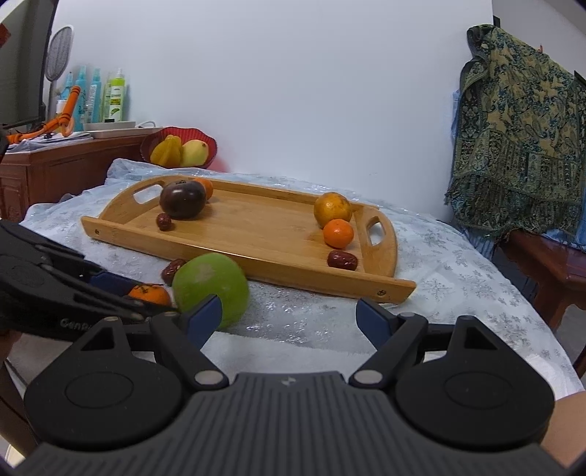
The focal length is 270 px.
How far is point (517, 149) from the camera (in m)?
0.55
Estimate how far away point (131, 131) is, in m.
0.62
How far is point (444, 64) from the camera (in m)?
0.60
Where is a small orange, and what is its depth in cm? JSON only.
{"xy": [338, 233], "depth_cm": 30.8}
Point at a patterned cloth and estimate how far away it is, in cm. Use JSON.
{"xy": [519, 167], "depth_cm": 56.0}
